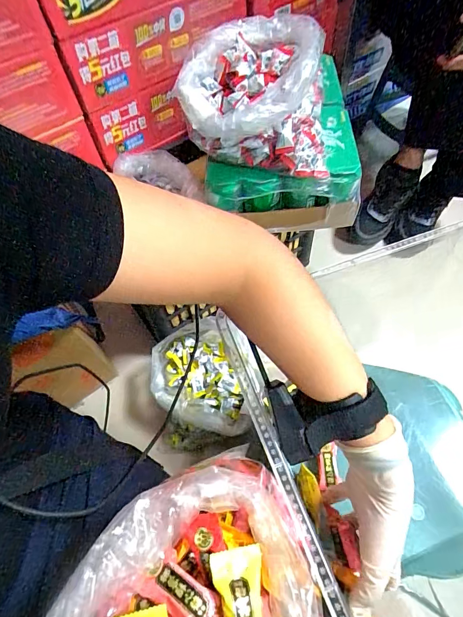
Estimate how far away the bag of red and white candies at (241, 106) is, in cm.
56.8
